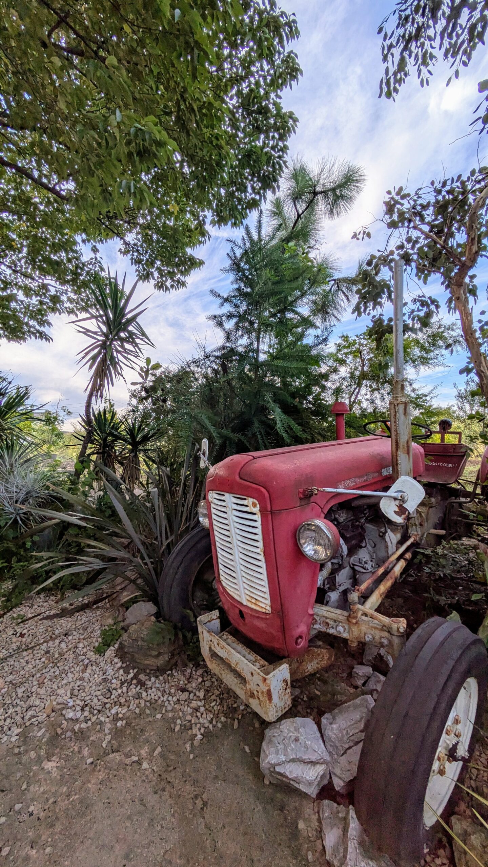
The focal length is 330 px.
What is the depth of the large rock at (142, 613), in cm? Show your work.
Edges: (122, 624), (157, 610)
Real size ≈ 28.1 cm
Size in pixels = √((157 - 122)² + (624 - 610)²) = 38 px
Depth = focal length × real size / size in pixels = 330 × 28.1 / 38 = 244.0 cm
